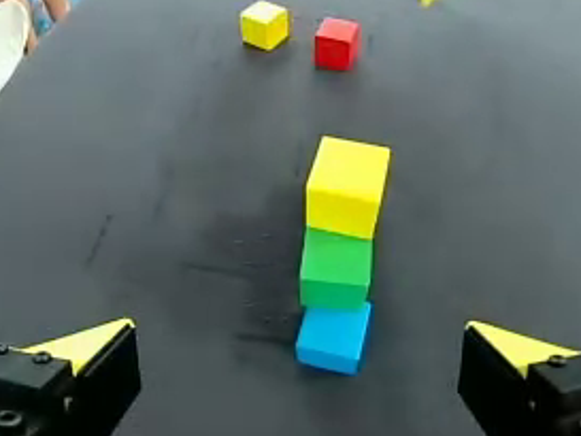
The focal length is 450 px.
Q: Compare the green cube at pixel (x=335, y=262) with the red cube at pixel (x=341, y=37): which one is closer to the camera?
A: The green cube
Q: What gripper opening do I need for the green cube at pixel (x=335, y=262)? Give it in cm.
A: About 3.1 cm
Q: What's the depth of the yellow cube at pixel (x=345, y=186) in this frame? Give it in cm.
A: About 18.2 cm
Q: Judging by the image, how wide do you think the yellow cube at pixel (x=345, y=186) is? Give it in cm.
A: About 3.2 cm
